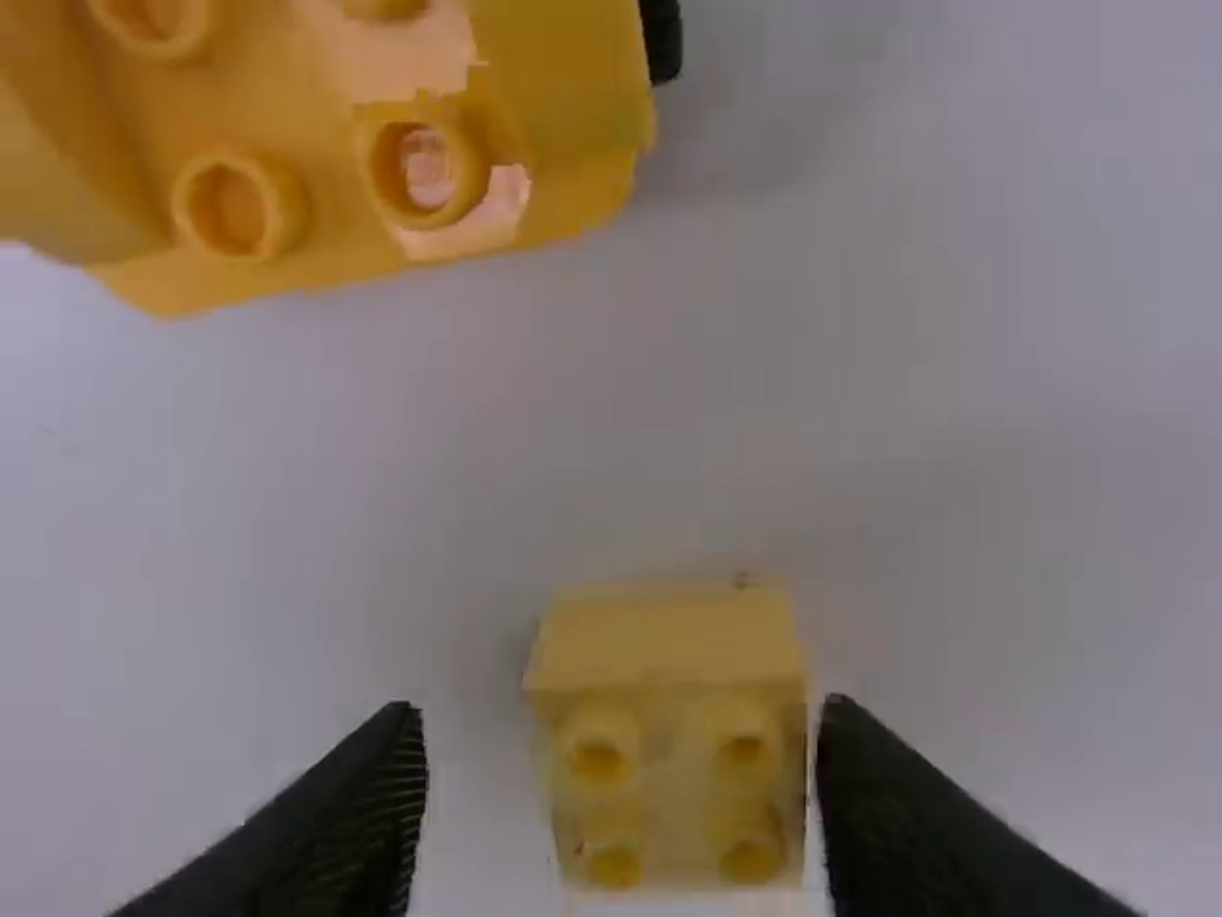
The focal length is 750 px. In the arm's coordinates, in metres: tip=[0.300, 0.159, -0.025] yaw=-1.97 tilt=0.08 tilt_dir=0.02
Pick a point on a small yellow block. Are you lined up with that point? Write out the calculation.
Small yellow block: pixel (671, 661)
Going straight down, the gripper lands at: (618, 741)
Error right in the picture ≈ 0.006 m
Error up in the picture ≈ 0.016 m
Picture right, in the arm's axes = (cos(yaw), sin(yaw)) = (cos(-1.97), sin(-1.97)) = (-0.389, -0.921)
Picture up, in the arm's axes = (-sin(yaw), cos(yaw)) = (0.921, -0.389)
Move = error right × picture right + error up × picture up = 0.006 × (-0.389, -0.921) + 0.016 × (0.921, -0.389) = (0.012, -0.012) m
New position = tip + move = (0.300, 0.159) + (0.012, -0.012) = (0.312, 0.147) m
Distance to move = √(0.012² + (-0.012)²) = 0.017 m
Lined up (within 0.02 m)? 0.017 < 0.02, so yes
